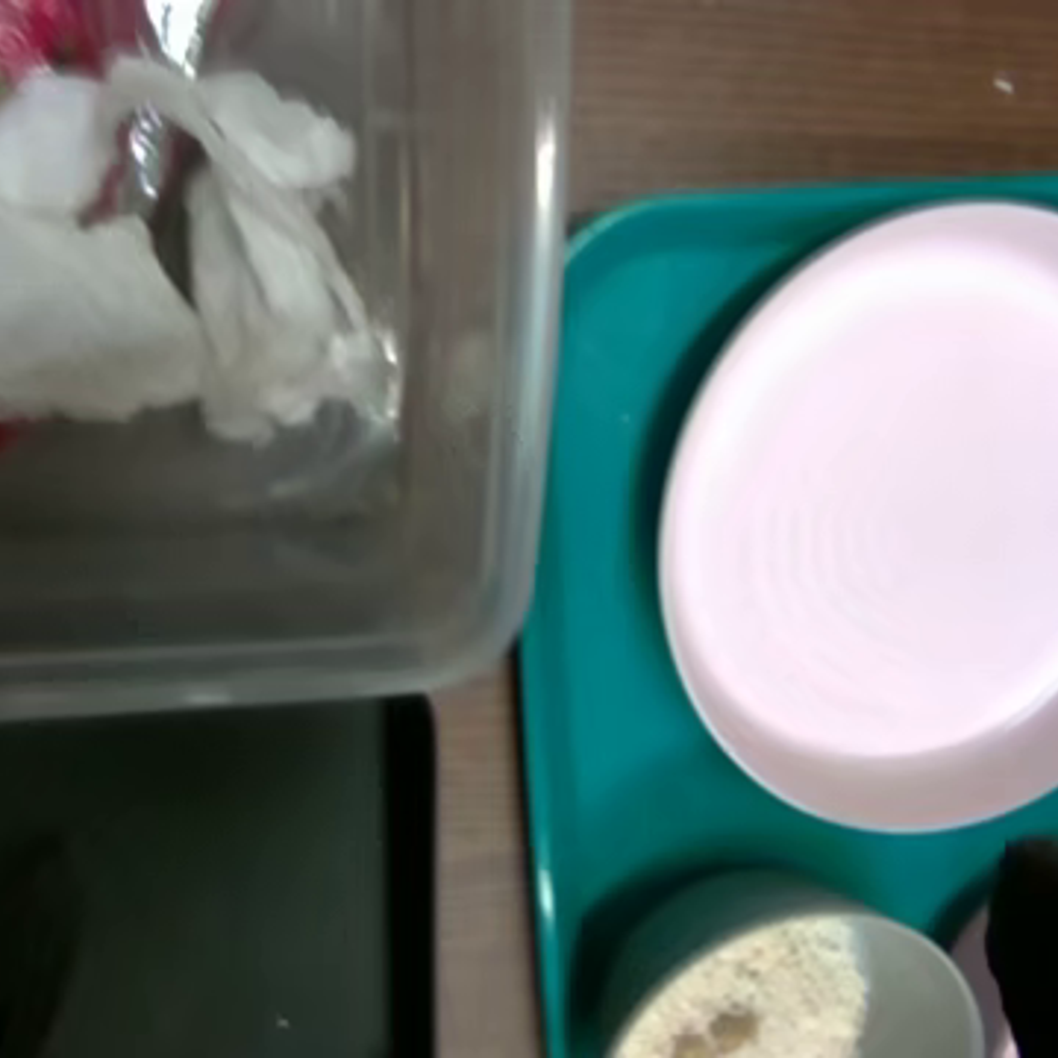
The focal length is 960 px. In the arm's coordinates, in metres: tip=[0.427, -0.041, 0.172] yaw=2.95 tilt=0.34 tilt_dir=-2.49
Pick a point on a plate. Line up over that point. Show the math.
Plate: pixel (941, 524)
Spot straight below the gripper: (433, 635)
Error right in the image: about 0.168 m
Error up in the image: about -0.004 m
Image right, in the arm's axes = (cos(yaw), sin(yaw)) = (cos(2.95), sin(2.95)) = (-0.982, 0.190)
Image up, in the arm's axes = (-sin(yaw), cos(yaw)) = (-0.190, -0.982)
Move = error right * image right + error up * image up = 0.168 * (-0.982, 0.190) + (-0.004) * (-0.190, -0.982) = (-0.164, 0.036) m
New position = tip + move = (0.427, -0.041) + (-0.164, 0.036) = (0.263, -0.005) m
Distance to move = sqrt((-0.164)^2 + 0.036^2) = 0.168 m
Lined up already (within 0.02 m)? 0.168 >= 0.02, so no
